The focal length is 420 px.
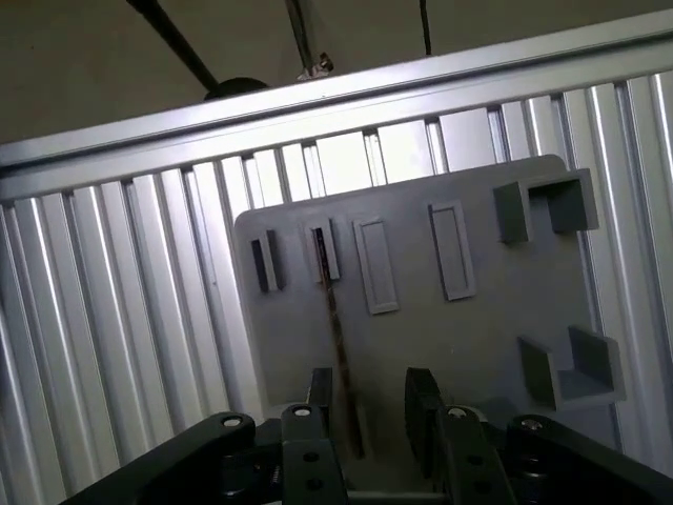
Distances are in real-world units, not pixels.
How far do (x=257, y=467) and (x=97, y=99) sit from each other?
1178 mm

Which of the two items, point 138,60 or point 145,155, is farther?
point 138,60

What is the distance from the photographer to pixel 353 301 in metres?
0.257

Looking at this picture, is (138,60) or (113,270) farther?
(138,60)

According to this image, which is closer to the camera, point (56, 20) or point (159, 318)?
point (159, 318)

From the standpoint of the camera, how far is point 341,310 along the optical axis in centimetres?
25.8

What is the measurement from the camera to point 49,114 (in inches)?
40.67

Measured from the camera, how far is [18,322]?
0.884 ft

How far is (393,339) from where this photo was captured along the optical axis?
25.7cm

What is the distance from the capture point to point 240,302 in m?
0.267

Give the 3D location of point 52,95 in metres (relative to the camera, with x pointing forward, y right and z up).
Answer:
(1.032, -0.716, 0.406)

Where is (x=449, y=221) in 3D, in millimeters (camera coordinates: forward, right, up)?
(247, 67, 21)

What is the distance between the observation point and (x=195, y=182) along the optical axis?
26.7 centimetres

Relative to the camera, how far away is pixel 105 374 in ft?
0.889

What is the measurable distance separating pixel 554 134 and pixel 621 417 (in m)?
0.186

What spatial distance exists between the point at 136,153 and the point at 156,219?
1.79 inches

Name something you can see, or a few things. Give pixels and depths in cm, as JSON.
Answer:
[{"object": "grey tray", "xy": [473, 347], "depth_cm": 25.7}]

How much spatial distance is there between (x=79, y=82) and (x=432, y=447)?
123.5 centimetres
